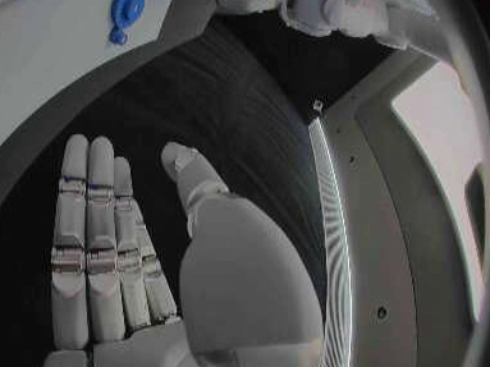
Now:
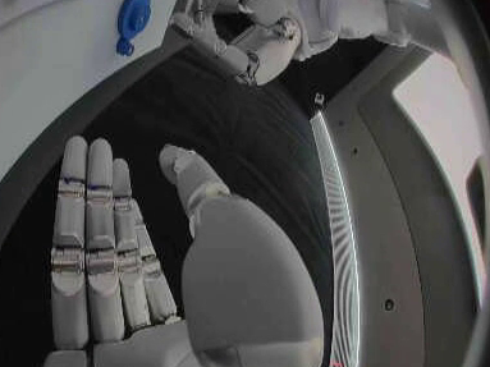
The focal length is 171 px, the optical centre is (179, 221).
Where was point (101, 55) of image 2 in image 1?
[93, 43]
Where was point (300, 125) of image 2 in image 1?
[297, 131]
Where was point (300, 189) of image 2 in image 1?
[295, 193]
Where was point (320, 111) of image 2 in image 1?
[318, 118]
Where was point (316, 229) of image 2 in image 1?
[310, 234]
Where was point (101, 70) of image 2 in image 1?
[93, 58]
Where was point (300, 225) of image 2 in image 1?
[294, 229]
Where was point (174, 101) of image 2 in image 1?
[171, 99]
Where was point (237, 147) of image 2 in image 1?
[233, 148]
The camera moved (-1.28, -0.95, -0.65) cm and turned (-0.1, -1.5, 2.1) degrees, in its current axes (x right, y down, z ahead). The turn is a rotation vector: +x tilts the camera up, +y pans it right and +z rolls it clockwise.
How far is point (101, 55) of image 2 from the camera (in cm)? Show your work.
Match in image 1: (93, 43)
Lens distortion: too large to triangulate
Depth by eye ~ 16.7 cm
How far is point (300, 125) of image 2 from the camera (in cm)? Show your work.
Match in image 1: (297, 131)
Lens distortion: too large to triangulate
Depth by eye ~ 166.2 cm
